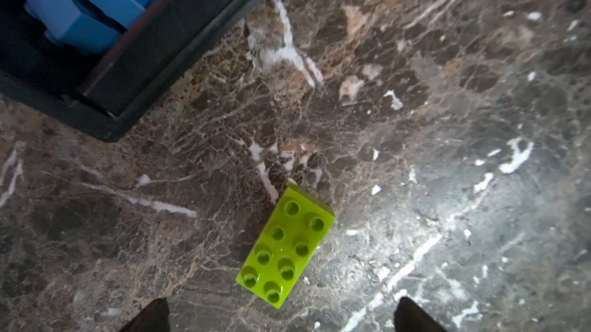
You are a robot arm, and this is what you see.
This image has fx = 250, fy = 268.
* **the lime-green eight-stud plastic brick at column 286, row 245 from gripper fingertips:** 4.8 centimeters
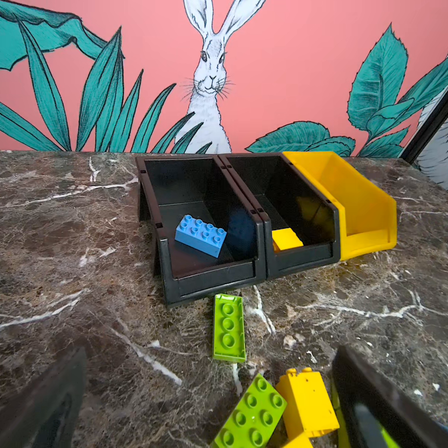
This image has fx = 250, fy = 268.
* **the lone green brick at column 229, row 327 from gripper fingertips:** 18.5 centimeters
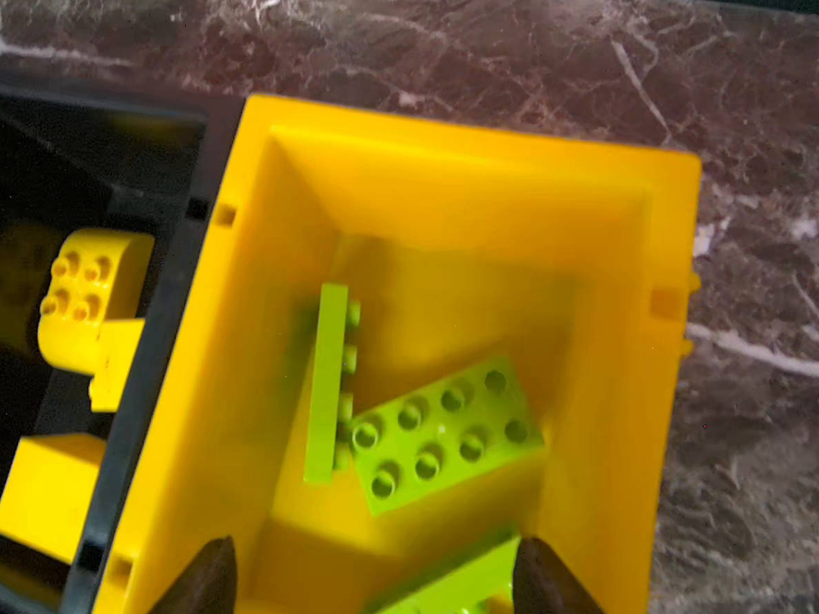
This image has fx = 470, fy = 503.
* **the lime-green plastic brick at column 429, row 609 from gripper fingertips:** 6.7 centimeters
